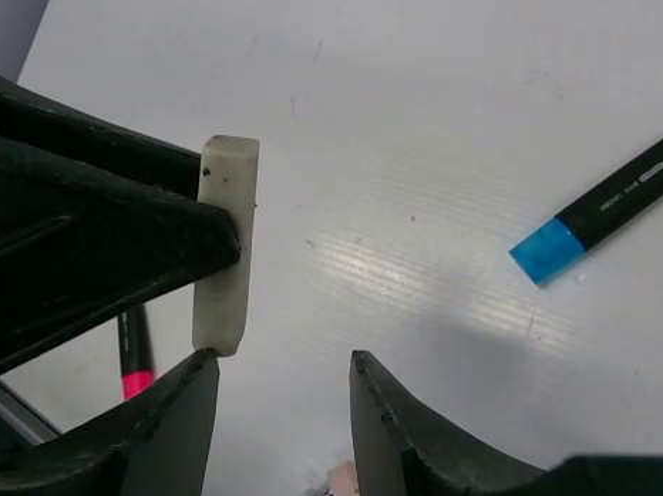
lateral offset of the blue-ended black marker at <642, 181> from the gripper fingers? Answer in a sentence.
Compared with the fingertips, the blue-ended black marker sits off to the side by 7.4 in right.

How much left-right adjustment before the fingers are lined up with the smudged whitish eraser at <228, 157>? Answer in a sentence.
Seen from the wrist camera, the smudged whitish eraser at <228, 157> is offset from the fingertips by 0.4 in left.

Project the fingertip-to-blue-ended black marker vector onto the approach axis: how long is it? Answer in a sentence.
Counting only the direction the gripper points, the blue-ended black marker is ahead of the jaw tips by 6.2 in.

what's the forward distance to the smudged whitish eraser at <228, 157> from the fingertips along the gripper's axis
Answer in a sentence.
The forward offset of the smudged whitish eraser at <228, 157> from the gripper's fingertips along the gripper's axis is 0.9 in.

